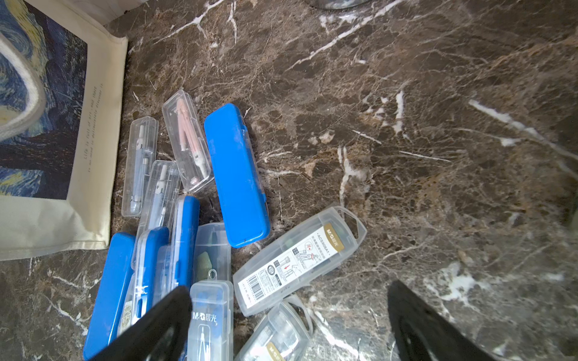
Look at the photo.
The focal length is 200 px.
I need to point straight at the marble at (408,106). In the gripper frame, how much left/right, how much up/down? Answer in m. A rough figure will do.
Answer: Right 0.11 m and up 0.06 m
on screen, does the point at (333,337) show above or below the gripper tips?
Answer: Below
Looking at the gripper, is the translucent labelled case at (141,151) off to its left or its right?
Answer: Left
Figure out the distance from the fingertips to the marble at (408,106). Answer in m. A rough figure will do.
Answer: 0.19 m
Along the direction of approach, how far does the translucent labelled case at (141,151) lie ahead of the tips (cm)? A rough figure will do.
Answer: 22 cm
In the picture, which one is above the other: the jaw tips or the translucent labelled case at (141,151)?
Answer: The translucent labelled case at (141,151)
